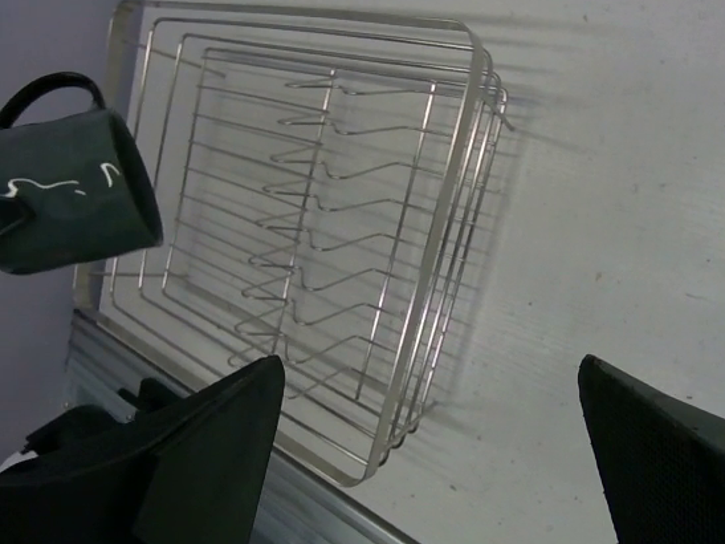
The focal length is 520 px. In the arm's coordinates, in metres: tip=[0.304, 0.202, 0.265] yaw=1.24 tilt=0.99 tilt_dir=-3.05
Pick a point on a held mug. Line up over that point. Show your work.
Held mug: at (70, 193)
Where the gripper would land: (622, 303)
Gap right in the image ≈ -0.245 m
Gap up in the image ≈ 0.067 m
Image right, in the arm's axes = (cos(yaw), sin(yaw)) = (cos(1.24), sin(1.24)) = (0.325, 0.946)
Image up, in the arm's axes = (-sin(yaw), cos(yaw)) = (-0.946, 0.325)
Move = gap right × image right + gap up × image up = -0.245 × (0.325, 0.946) + 0.067 × (-0.946, 0.325) = (-0.143, -0.210) m
Target = tip + move = (0.304, 0.202) + (-0.143, -0.210) = (0.161, -0.008) m
Length of the move = √((-0.143)² + (-0.210)²) = 0.254 m
Lined up before the move (within 0.02 m)? 0.254 ≥ 0.02, so no
